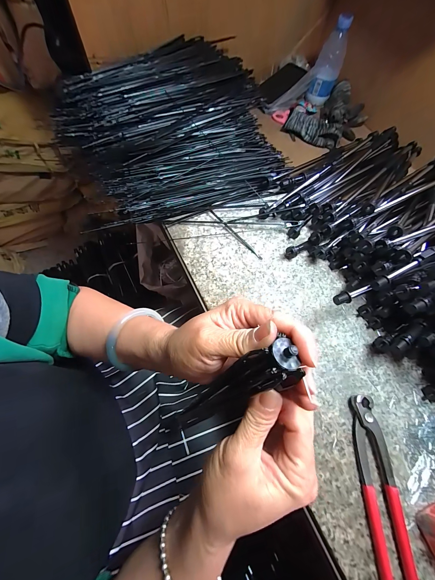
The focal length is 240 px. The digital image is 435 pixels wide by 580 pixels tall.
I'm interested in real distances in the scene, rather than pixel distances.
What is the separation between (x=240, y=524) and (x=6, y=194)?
1436 mm

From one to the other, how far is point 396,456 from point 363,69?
0.783 meters

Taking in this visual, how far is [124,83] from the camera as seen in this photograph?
0.419 meters

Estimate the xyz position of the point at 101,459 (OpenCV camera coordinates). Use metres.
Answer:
(-0.127, 0.186, 0.260)

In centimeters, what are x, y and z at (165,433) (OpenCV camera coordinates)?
(-8.7, 24.3, 40.2)

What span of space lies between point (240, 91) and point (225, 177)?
0.607 ft

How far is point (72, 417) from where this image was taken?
0.244 meters

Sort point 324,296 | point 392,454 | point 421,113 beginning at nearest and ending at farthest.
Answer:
point 392,454
point 324,296
point 421,113

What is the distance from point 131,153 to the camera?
431 millimetres

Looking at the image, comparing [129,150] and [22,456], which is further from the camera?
[129,150]

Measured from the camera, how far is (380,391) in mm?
321

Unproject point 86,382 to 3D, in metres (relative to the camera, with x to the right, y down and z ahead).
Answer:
(-0.165, 0.117, 0.301)

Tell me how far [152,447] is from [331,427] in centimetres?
26.7

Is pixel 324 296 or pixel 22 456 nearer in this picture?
pixel 22 456

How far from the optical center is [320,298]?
1.231 feet

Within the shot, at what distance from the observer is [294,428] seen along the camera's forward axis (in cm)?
16.0

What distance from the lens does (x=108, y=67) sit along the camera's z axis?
0.433 meters

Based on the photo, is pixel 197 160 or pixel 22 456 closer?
pixel 22 456

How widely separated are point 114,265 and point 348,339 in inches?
34.77

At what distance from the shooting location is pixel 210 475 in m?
0.159

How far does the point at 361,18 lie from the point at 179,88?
1.578ft

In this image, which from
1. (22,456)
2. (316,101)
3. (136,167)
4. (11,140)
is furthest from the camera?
(11,140)

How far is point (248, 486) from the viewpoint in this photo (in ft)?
0.489
